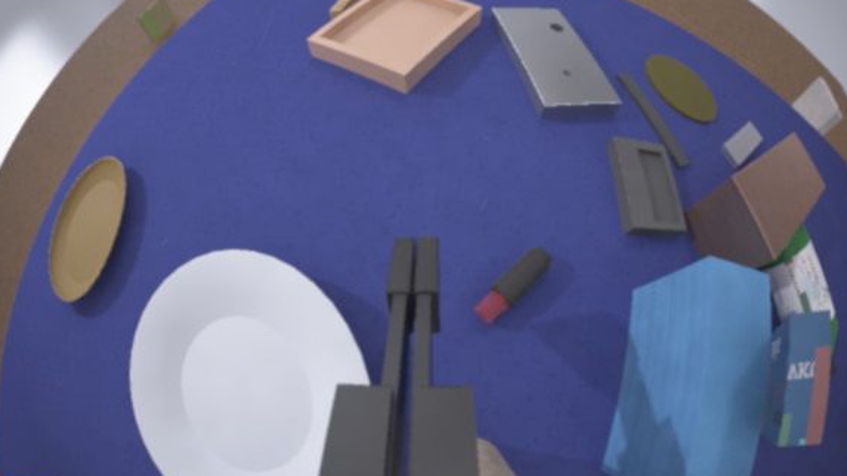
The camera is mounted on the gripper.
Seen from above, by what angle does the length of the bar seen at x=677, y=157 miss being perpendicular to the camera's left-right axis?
Around 12 degrees
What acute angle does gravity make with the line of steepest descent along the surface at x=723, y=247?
Around 0 degrees
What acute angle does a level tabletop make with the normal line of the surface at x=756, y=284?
Around 90 degrees
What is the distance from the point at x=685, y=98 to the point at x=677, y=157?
Around 4 inches
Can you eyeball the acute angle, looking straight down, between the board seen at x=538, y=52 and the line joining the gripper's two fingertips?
Around 80 degrees
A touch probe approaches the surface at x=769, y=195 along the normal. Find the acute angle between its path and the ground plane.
Around 90 degrees
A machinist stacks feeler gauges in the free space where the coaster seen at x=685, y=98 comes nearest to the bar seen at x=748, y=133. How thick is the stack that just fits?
Around 1 inch
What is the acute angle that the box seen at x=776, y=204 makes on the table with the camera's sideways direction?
Around 21 degrees
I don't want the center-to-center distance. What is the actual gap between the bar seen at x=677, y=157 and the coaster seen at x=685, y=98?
Around 1 inch
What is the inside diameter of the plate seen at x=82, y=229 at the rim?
Around 6 inches
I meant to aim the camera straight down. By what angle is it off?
Around 20 degrees
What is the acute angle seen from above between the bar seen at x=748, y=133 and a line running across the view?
Around 28 degrees
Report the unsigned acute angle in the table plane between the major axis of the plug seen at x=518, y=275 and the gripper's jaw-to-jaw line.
Around 41 degrees
